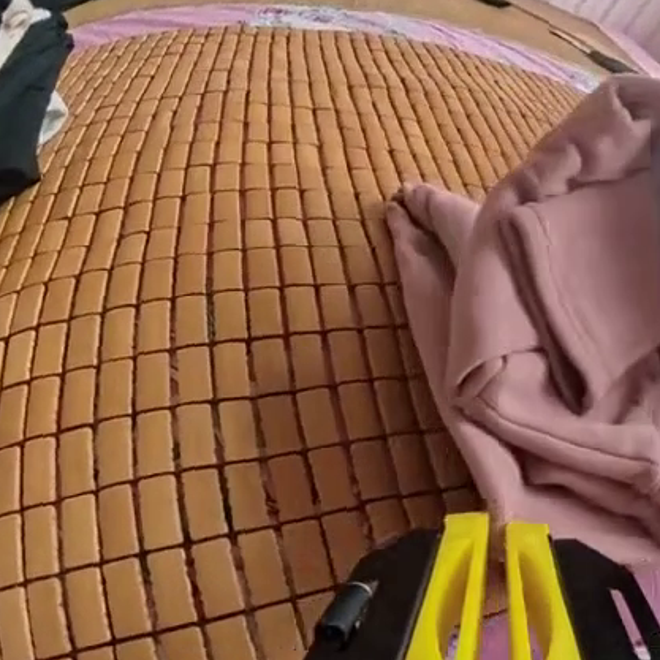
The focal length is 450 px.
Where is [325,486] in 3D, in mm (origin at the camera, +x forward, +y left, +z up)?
(228, 5, -80)

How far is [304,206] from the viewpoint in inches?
14.40

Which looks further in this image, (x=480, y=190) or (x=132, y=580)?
(x=480, y=190)

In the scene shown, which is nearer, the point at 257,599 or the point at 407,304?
the point at 257,599

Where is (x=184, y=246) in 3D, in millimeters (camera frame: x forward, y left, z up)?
(324, 102, 62)

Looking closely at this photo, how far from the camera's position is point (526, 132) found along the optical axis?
54.7 cm

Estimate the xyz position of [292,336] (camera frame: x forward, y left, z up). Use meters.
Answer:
(0.284, 0.023, -0.003)

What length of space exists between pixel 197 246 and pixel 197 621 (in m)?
0.23

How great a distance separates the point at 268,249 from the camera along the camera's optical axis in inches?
12.94

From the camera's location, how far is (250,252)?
32.4 cm

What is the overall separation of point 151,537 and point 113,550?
0.02 m

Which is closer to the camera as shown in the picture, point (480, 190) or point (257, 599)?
point (257, 599)

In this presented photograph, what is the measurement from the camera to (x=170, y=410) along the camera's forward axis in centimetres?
24.7

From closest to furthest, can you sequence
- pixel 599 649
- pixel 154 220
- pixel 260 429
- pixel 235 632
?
pixel 599 649
pixel 235 632
pixel 260 429
pixel 154 220

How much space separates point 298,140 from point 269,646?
405 mm

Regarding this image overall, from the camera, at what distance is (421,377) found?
279 mm

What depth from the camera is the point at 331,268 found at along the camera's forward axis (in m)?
0.33

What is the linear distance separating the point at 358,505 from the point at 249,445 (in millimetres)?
67

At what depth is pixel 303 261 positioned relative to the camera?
0.33 metres

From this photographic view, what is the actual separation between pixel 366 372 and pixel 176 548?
14.4cm

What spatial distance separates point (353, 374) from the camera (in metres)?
0.27

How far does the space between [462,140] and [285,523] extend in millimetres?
445

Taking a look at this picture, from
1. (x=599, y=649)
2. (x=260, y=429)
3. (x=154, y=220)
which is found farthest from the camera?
(x=154, y=220)
